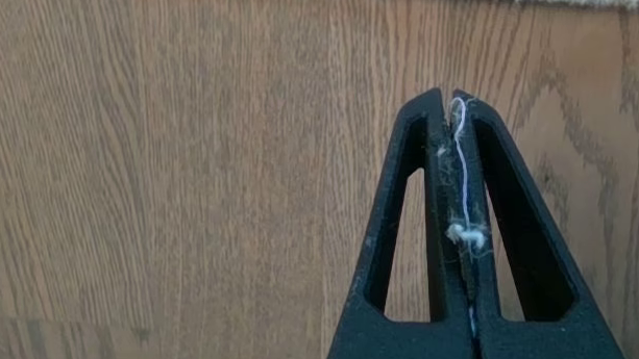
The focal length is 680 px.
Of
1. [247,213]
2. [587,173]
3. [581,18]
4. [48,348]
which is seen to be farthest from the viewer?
[48,348]

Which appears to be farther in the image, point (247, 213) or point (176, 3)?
point (247, 213)

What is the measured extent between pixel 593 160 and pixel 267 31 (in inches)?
9.29

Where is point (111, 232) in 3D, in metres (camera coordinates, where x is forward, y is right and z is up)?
(0.520, -0.153, -0.039)

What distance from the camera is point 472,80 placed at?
16.98 inches

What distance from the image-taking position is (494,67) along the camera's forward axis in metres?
0.425

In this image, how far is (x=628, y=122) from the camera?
1.408ft

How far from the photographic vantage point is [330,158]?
46.9cm

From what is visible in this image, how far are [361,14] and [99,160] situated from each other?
215 mm

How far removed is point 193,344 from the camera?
55.9cm

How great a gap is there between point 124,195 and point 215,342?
0.142m

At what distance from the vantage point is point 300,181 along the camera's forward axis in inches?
18.87

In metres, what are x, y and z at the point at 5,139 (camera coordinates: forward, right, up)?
(0.497, -0.220, 0.028)

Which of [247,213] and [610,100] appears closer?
[610,100]

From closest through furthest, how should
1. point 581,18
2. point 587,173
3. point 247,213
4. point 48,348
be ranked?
point 581,18, point 587,173, point 247,213, point 48,348

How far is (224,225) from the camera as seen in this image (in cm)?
50.4

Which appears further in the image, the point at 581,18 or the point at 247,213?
the point at 247,213

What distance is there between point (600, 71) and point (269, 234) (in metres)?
0.259

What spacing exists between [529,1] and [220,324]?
33.7 centimetres

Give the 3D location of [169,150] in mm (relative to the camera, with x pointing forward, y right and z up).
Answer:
(482, -103, 20)

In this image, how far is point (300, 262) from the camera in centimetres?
51.0

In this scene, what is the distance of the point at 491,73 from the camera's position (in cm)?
42.8
